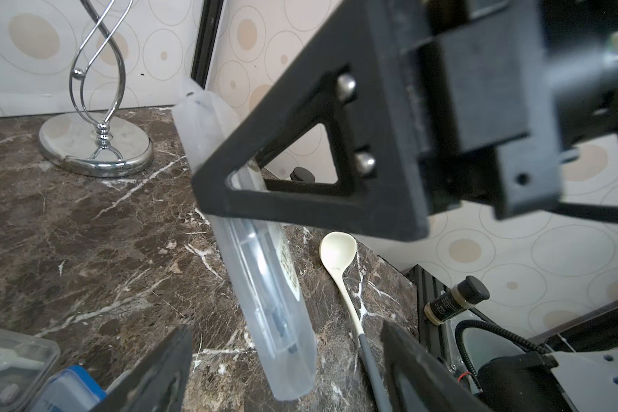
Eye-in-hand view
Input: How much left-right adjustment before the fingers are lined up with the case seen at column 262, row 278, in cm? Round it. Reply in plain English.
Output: Compared with the fingertips, the case seen at column 262, row 278 sits off to the side by 1 centimetre left.
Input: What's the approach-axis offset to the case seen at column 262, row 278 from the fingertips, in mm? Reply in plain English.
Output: The fingertips would come level with the case seen at column 262, row 278 after a forward move of 15 millimetres.
